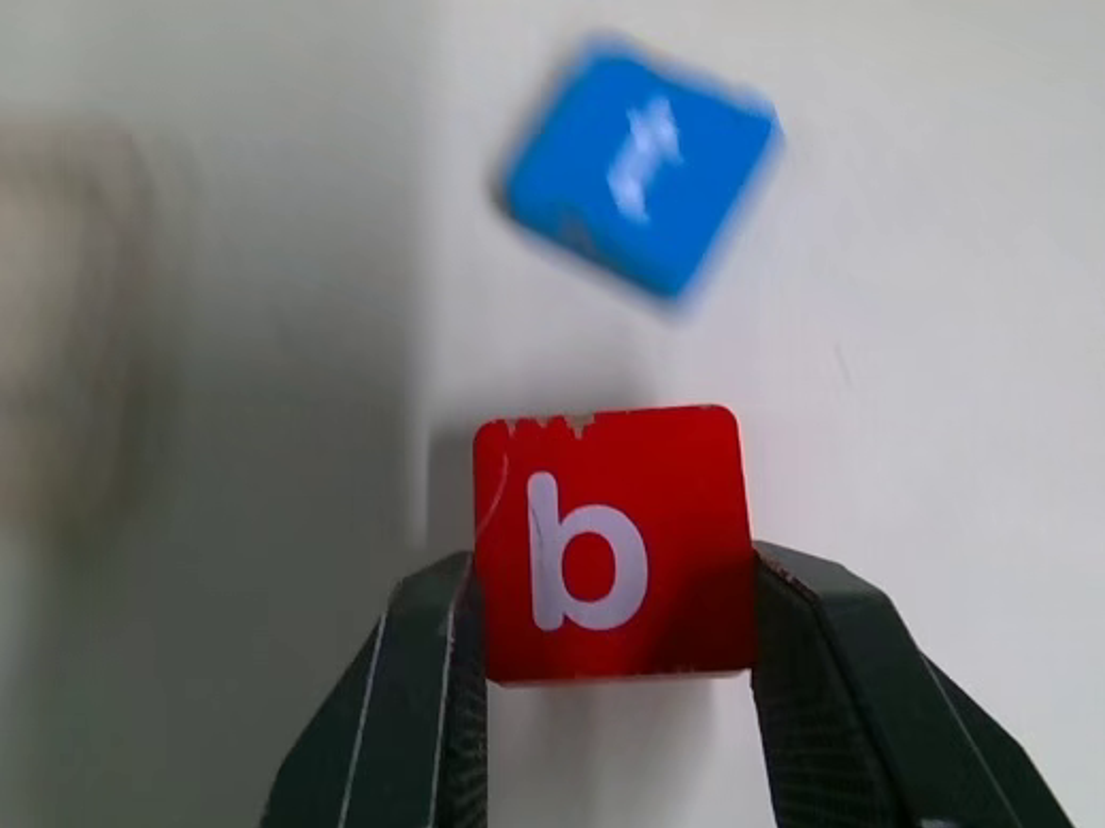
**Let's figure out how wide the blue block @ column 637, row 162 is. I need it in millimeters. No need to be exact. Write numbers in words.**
thirty-two millimetres

